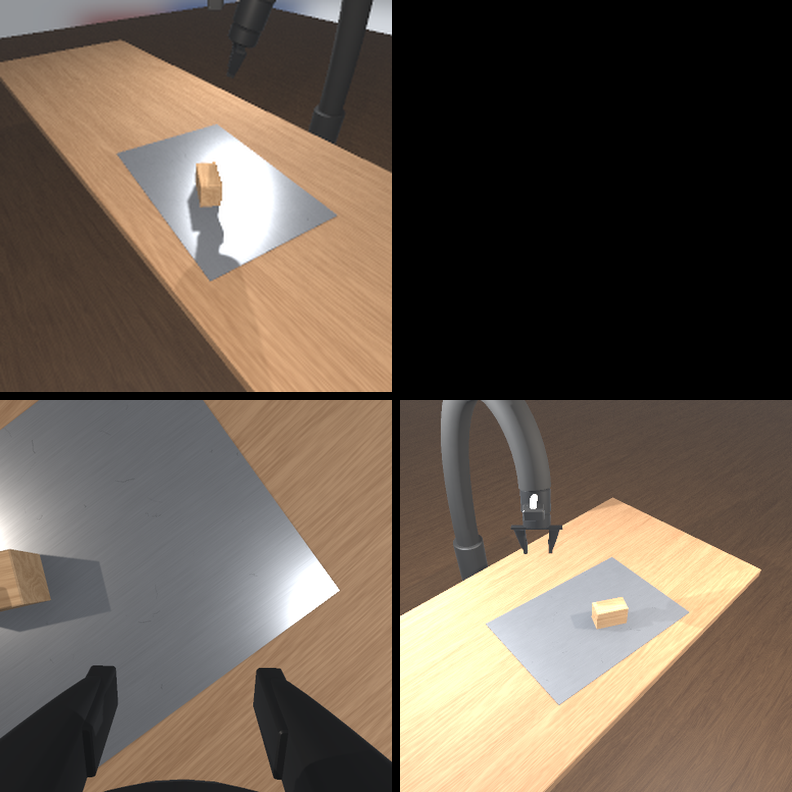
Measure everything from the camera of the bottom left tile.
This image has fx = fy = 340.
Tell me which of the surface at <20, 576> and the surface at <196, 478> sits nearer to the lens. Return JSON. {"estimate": "surface at <20, 576>"}
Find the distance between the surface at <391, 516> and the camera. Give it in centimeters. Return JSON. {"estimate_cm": 32.4}
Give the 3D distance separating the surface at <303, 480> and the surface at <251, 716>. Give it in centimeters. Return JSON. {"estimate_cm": 23.0}
